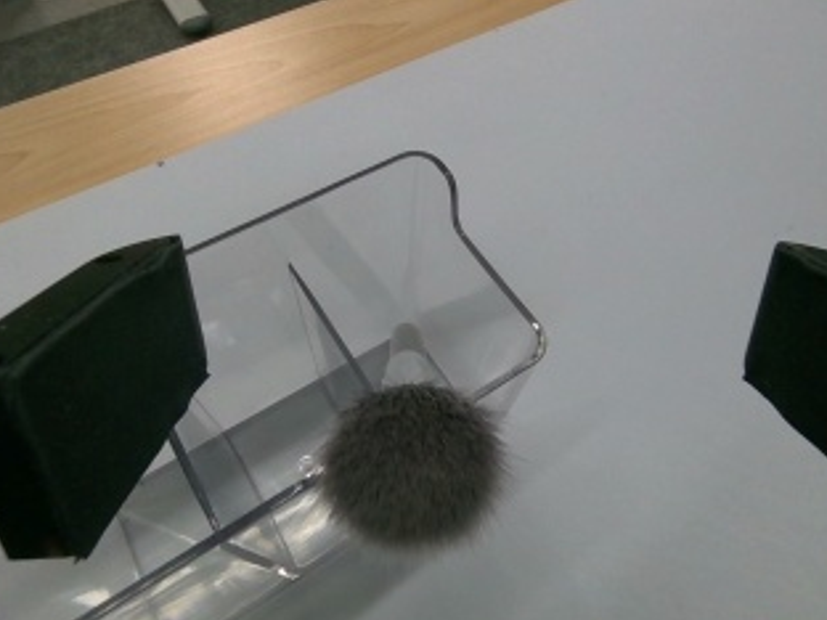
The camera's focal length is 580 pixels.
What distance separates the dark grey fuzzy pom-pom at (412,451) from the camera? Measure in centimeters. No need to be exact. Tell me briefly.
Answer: The camera sees the dark grey fuzzy pom-pom at (412,451) at a depth of 8 cm.
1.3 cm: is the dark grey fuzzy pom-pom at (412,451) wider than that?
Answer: Yes
